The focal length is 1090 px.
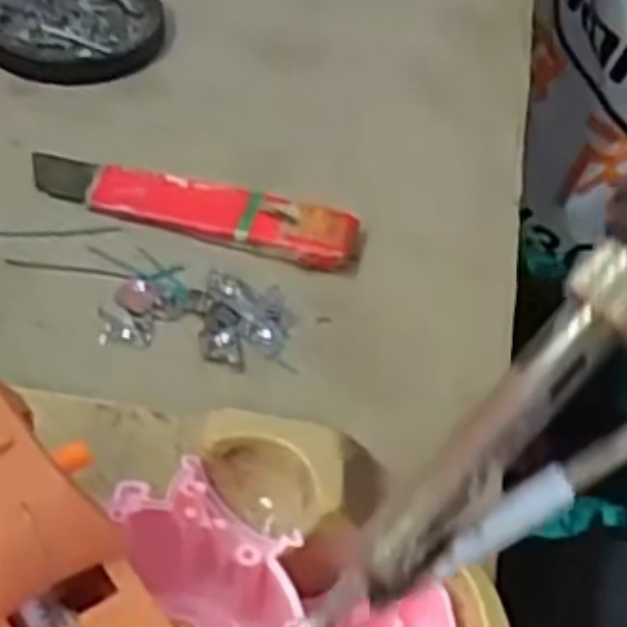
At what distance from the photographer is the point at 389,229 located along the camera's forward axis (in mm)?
352

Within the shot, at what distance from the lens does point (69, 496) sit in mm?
154

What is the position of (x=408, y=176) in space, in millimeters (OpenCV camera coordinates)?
(32, -46, 370)

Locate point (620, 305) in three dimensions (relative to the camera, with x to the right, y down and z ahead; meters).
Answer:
(0.039, -0.001, 0.140)

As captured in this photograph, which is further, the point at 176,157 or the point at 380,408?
the point at 176,157

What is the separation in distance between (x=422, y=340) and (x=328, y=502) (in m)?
0.12

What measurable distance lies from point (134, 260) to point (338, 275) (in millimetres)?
62

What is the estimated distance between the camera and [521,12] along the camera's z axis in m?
0.45

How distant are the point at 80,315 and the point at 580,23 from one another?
603 millimetres

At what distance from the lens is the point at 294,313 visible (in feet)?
1.05

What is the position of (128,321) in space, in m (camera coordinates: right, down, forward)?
(-0.053, 0.002, 0.312)

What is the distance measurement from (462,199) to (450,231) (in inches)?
0.71

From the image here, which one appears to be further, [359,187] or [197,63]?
[197,63]

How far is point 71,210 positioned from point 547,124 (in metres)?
0.56

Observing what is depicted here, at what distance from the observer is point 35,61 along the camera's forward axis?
1.263ft

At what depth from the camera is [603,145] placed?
2.572 ft

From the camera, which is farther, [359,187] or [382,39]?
[382,39]

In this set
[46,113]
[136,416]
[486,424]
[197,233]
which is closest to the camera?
[486,424]

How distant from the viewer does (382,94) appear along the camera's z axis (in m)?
0.40

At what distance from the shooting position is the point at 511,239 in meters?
0.36

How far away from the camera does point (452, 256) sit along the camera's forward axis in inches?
13.79

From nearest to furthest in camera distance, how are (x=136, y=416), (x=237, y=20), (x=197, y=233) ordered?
(x=136, y=416), (x=197, y=233), (x=237, y=20)

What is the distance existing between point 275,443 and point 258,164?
167 mm
